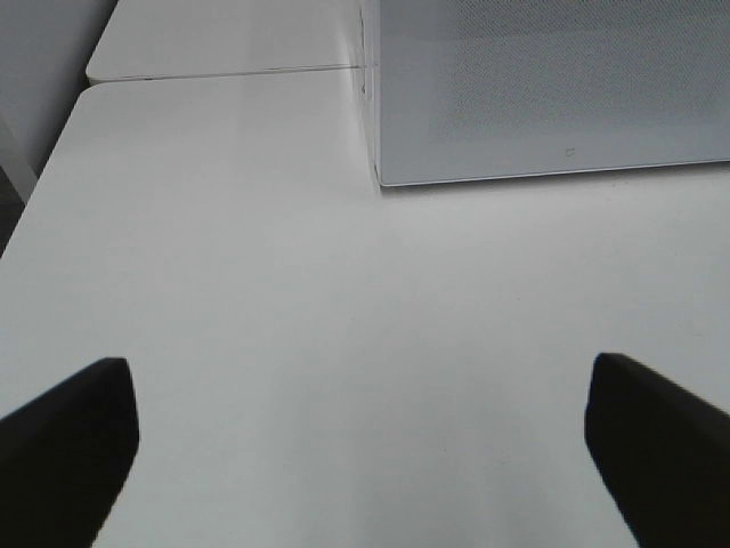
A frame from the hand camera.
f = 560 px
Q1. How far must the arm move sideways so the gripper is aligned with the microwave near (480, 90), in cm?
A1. Measured sideways from the fingers, the position of the microwave near (480, 90) is 10.1 cm right.

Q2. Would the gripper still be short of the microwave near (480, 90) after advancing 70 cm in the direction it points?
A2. No.

